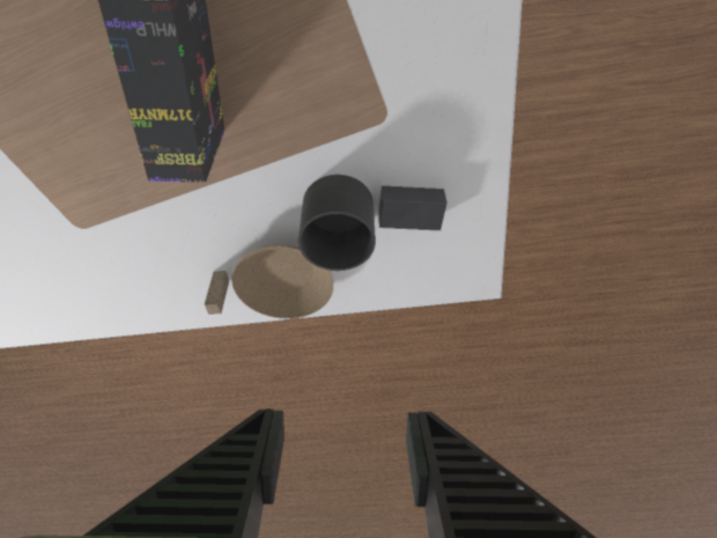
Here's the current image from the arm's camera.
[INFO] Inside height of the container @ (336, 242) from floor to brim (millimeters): 55 mm
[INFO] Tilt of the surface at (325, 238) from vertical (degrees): 0 degrees
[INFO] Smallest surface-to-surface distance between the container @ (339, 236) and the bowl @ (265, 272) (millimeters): 14 mm
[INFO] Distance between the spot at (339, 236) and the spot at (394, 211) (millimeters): 69 mm
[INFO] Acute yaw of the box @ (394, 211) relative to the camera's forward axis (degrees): 85 degrees
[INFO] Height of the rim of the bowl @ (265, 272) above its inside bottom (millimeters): 24 mm
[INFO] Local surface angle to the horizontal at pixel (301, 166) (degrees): 0 degrees
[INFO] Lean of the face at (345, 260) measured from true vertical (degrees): 0 degrees
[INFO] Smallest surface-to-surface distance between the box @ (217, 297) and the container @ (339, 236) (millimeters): 118 mm
